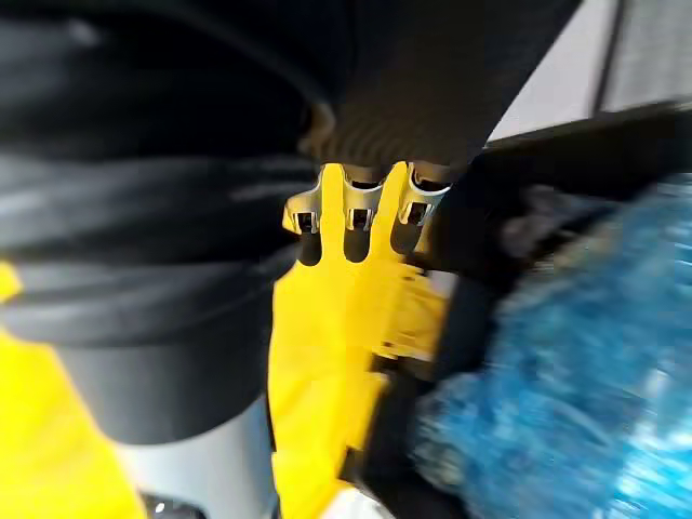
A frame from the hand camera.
[request] Distance from pixel <247, 381> to pixel <466, 140> in cm?
[reply] About 7.3 cm.
[request] Need depth of pixel <247, 381> from the camera. Use cm.
[reply] About 6.5 cm.
[request] For this photo, is pixel <386, 132> or pixel <58, 368> closer to the camera?
[reply] Pixel <386, 132>.
[request] Tell me the distance between the camera and pixel <241, 202>. Use cm.
[reply] About 5.2 cm.
[request] In this picture, how far from the camera is pixel <61, 330> in cm?
[reply] About 4.8 cm.
[request] camera to pixel <466, 140> distance pls
Use cm.
[reply] About 7.7 cm.
[request] Pixel <354, 188> is how far from the camera in cm?
[reply] About 13.2 cm.
